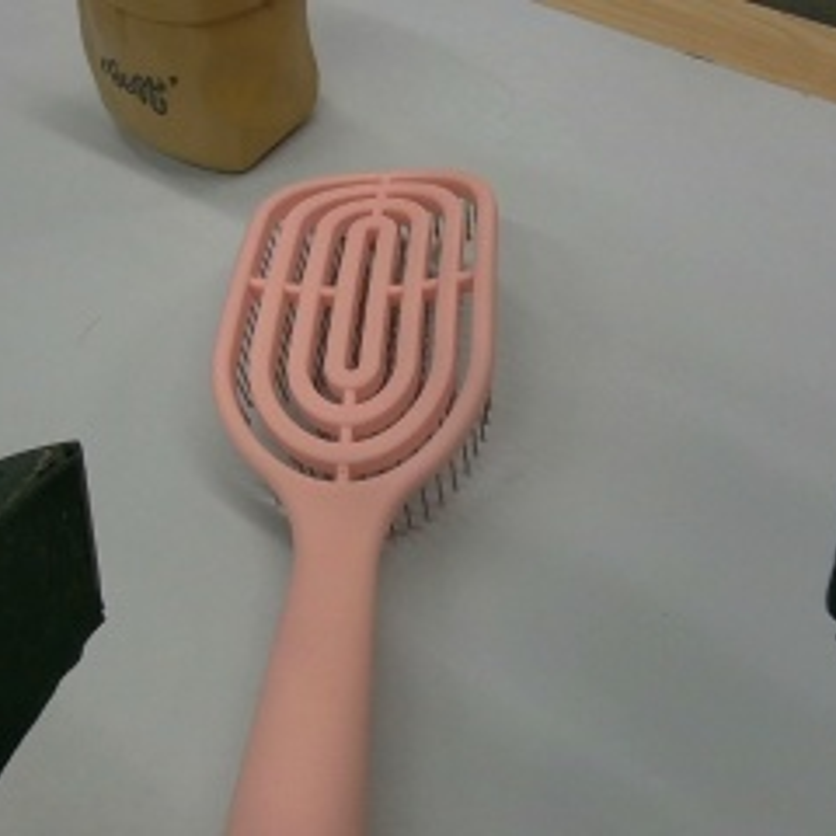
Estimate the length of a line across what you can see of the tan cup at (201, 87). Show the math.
True size ≈ 7.8 cm
Opposite edges: (99, 87), (318, 87)
Apparent size = 318 − 99 = 219 px
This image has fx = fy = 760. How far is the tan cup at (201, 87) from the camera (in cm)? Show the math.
Depth = focal length × true size ÷ apparent size = 760 × 7.8 ÷ 219 = 27.1 cm
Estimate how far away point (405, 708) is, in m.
0.17
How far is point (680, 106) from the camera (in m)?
0.30
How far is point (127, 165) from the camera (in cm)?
28.5
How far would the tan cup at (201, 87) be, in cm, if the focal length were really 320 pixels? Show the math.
Depth = focal length × true size ÷ apparent size = 320 × 7.8 ÷ 219 = 11.4 cm
